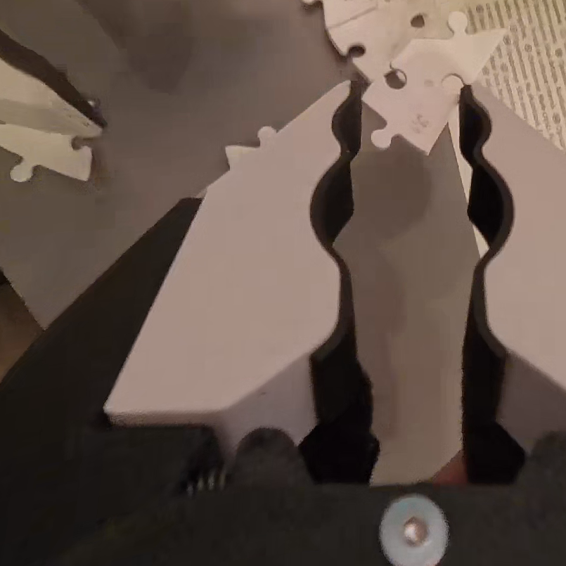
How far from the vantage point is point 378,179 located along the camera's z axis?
0.581 ft

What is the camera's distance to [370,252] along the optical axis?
0.590 ft

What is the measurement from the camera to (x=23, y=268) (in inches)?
7.99

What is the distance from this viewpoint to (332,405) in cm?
8.1

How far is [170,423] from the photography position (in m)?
0.072

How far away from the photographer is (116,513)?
2.59 inches
